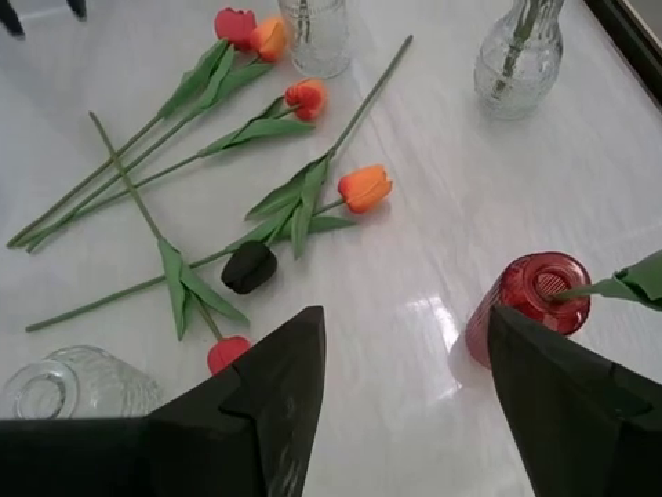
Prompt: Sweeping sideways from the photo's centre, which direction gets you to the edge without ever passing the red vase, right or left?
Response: left

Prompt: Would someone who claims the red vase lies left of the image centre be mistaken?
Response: yes

